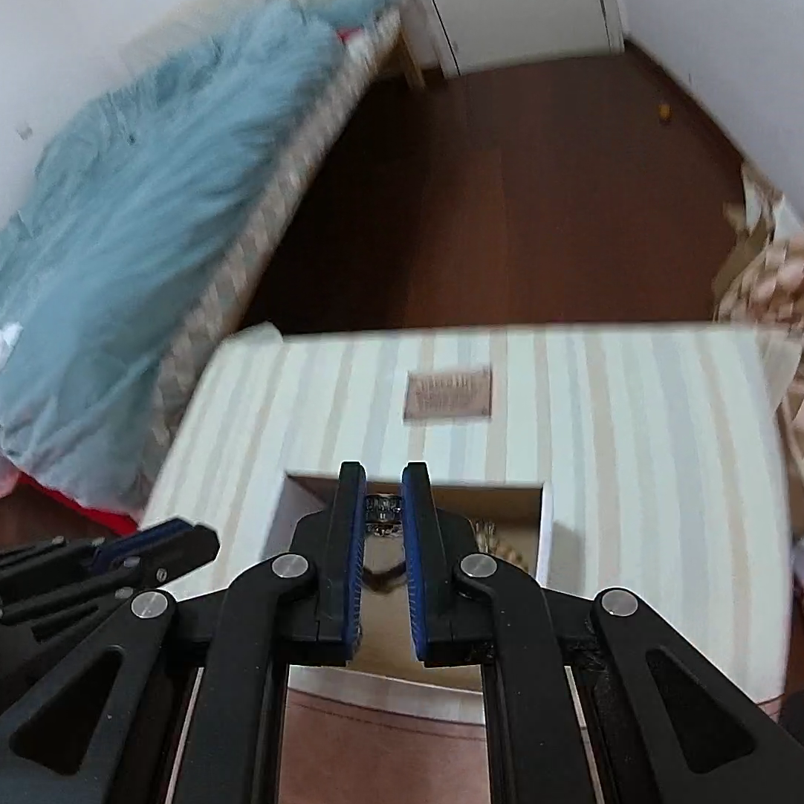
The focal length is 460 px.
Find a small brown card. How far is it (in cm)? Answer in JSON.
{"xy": [445, 394], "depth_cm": 38.0}
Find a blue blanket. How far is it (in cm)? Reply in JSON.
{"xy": [156, 174], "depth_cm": 66.6}
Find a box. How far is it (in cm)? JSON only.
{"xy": [358, 686], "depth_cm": 26.0}
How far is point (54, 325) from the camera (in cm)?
44.8
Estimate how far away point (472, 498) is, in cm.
26.9
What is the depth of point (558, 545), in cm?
27.5
